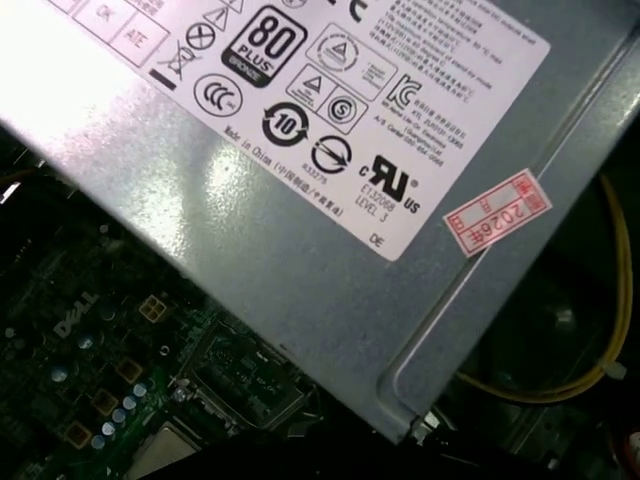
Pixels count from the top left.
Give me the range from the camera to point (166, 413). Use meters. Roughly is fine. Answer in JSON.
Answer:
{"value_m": 0.19}
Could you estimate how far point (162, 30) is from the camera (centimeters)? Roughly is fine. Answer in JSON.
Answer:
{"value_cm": 6}
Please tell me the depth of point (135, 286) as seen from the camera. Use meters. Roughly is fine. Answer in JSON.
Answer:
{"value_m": 0.20}
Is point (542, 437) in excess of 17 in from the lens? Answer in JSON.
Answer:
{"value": false}
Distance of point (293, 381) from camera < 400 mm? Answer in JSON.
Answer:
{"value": true}
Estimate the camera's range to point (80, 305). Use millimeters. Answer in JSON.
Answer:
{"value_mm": 195}
